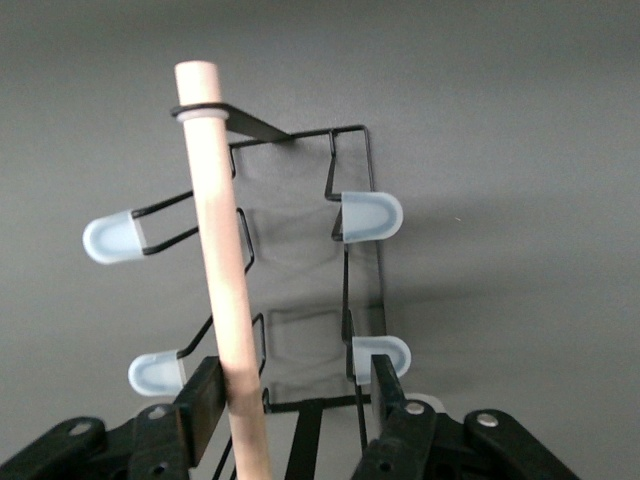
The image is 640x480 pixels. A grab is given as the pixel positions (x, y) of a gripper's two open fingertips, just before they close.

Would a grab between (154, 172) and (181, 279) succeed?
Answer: Yes

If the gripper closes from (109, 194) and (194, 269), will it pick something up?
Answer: Yes

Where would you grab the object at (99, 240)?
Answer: [[89, 210], [218, 248]]

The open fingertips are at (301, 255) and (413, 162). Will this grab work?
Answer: Yes

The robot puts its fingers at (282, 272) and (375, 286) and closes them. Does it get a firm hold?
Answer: No

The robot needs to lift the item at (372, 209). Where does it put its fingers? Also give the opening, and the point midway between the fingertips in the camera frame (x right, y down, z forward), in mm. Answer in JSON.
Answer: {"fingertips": [[360, 259], [368, 167]], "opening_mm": 44, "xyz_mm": [20, -14, 185]}

